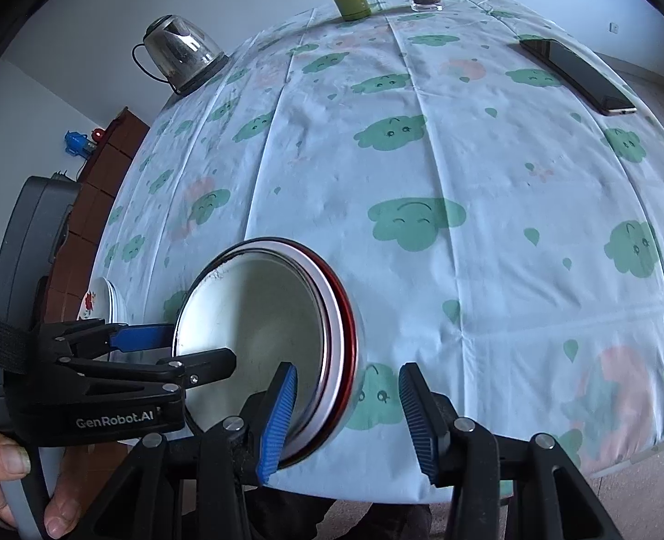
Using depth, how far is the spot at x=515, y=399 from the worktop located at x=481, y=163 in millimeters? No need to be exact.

169 mm

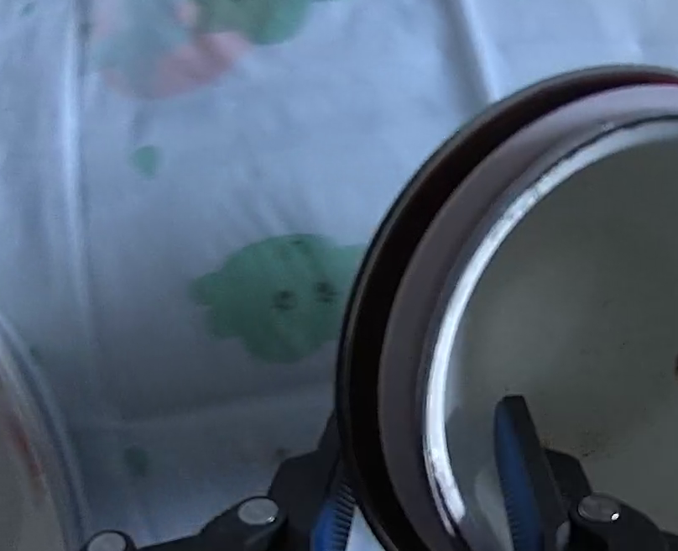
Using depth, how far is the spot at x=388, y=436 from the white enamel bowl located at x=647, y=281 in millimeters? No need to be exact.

76 mm

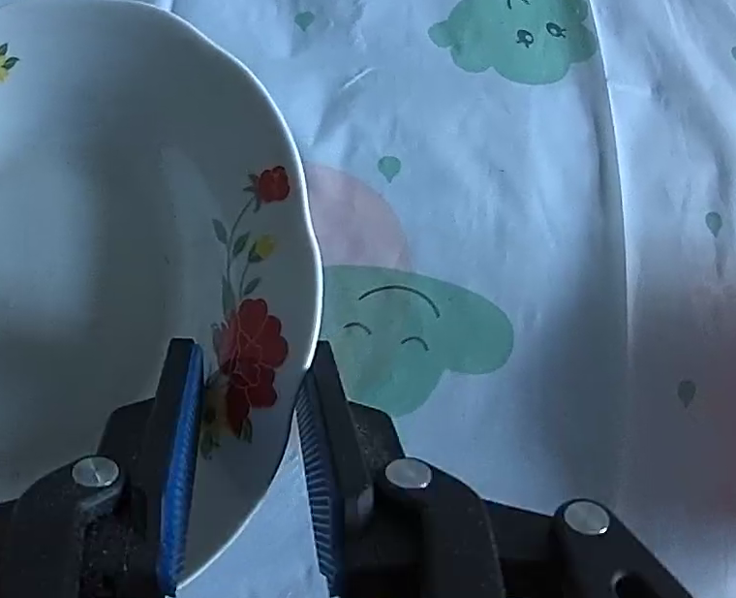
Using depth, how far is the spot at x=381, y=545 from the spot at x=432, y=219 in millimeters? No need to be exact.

128 mm

